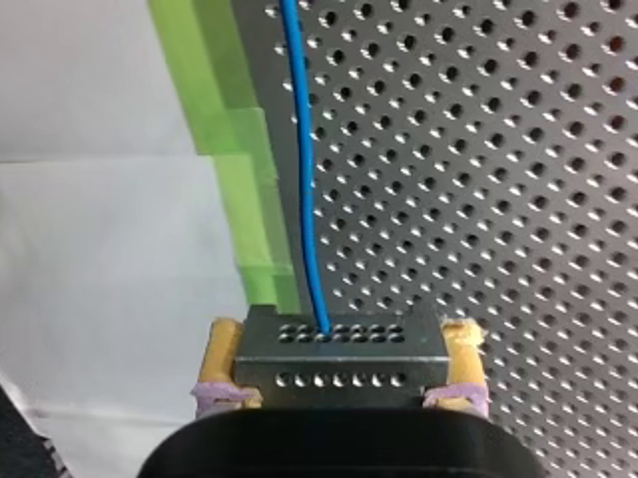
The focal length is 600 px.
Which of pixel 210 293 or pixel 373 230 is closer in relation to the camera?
pixel 373 230

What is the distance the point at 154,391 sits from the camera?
50.8 centimetres

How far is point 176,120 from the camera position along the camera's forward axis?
0.38 m

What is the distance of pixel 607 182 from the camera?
324mm

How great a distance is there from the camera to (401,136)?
0.35 metres

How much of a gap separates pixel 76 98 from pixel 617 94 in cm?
32.2

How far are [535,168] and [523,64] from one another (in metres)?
0.06

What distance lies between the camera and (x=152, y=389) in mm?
508

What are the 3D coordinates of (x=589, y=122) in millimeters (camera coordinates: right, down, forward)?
(141, -61, 313)

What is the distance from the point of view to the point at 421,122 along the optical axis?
0.34m

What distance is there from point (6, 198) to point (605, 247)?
414mm

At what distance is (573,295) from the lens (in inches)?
14.11

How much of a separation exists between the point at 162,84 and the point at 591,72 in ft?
0.80

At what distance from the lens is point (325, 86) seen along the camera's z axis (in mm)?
344

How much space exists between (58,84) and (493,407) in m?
0.36

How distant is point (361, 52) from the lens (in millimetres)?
330

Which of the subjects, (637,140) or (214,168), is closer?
(637,140)

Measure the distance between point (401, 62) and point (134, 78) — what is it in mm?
167

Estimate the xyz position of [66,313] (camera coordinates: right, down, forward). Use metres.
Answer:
(-0.208, 0.062, 0.501)

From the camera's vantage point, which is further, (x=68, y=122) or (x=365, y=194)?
(x=68, y=122)

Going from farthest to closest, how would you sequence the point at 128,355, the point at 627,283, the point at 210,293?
the point at 128,355, the point at 210,293, the point at 627,283

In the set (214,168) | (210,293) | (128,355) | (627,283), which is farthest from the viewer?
(128,355)

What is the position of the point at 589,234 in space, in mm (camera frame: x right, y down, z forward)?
(154, -3, 339)
